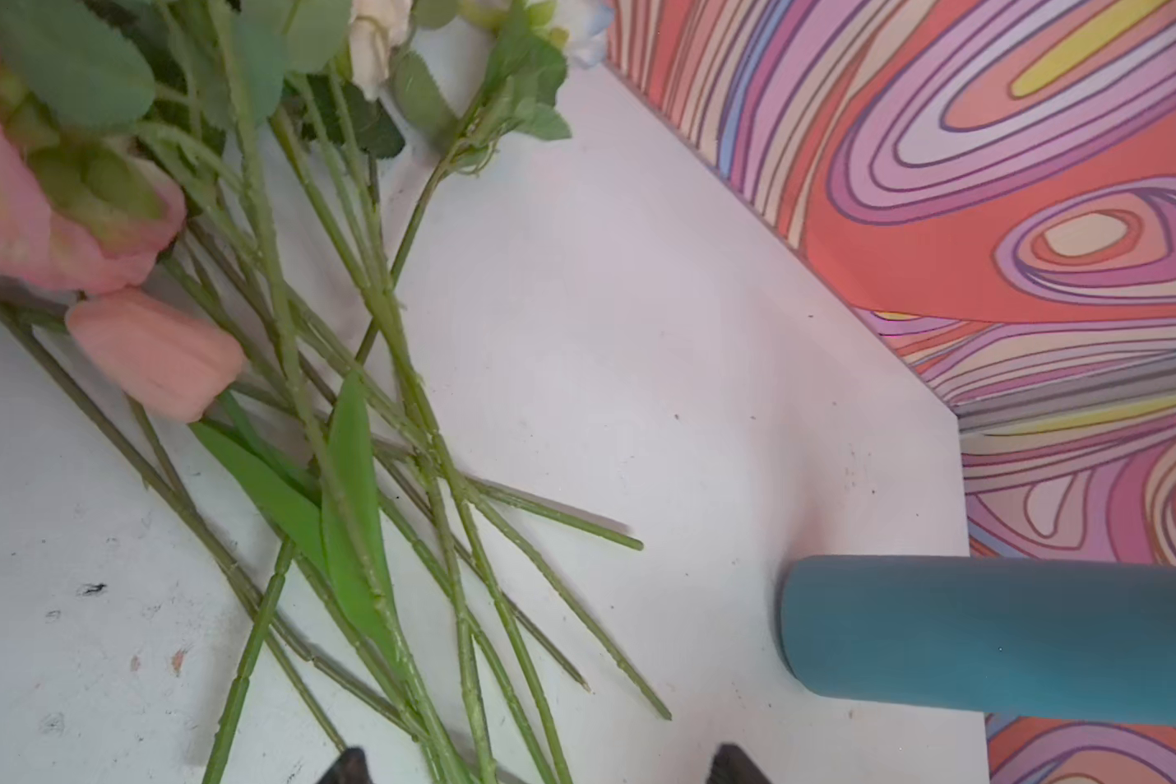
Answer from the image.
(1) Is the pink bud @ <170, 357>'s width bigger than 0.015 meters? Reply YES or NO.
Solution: YES
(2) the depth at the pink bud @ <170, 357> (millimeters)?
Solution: The pink bud @ <170, 357> appears at a camera distance of 172 millimeters.
